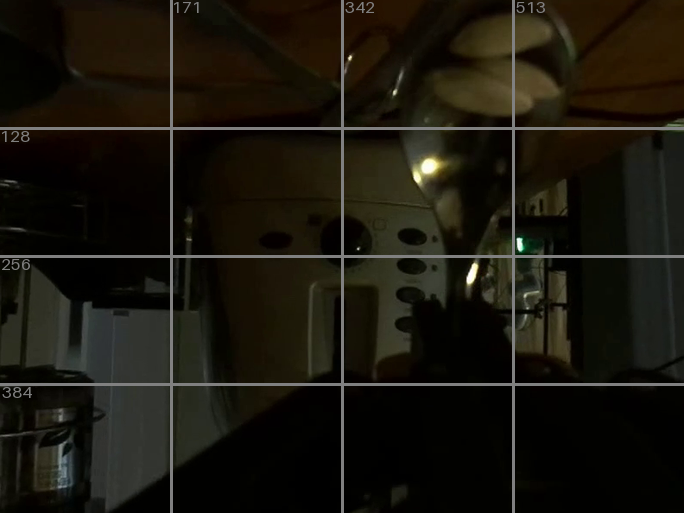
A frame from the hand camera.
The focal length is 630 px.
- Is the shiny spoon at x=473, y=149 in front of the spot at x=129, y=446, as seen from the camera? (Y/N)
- Y.
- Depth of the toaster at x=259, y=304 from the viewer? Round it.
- 32 centimetres.
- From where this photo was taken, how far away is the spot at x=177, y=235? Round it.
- 60 centimetres.
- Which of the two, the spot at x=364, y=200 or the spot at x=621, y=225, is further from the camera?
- The spot at x=621, y=225.
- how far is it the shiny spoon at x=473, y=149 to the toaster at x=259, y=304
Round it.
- 20 centimetres.
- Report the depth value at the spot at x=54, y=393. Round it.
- 41 centimetres.
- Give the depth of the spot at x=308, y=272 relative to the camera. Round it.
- 31 centimetres.
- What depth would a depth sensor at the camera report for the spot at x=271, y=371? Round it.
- 32 centimetres.
